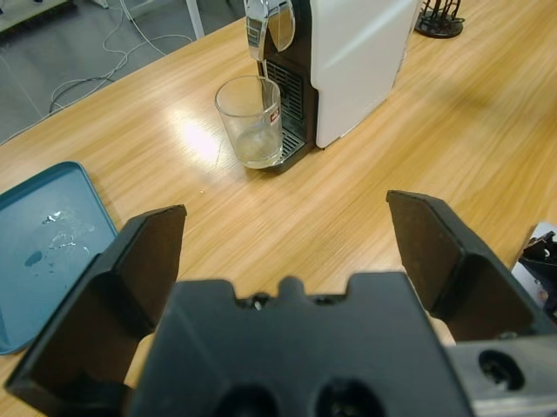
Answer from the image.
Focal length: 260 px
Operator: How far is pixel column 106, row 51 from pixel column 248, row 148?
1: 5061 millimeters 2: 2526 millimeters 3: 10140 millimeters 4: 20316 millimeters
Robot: 2
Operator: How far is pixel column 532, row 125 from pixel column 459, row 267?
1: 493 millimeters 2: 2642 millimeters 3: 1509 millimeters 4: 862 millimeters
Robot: 1
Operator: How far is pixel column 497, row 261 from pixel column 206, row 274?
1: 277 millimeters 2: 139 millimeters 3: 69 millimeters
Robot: 1
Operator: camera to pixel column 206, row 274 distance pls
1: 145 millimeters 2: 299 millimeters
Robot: 2
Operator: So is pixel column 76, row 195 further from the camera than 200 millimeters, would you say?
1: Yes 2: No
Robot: 1
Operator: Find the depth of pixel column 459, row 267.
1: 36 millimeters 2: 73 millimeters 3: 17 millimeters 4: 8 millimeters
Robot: 2
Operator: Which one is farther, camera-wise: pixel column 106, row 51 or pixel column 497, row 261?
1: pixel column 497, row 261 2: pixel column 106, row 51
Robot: 2
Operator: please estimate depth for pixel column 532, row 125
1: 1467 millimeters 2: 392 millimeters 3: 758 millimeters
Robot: 2
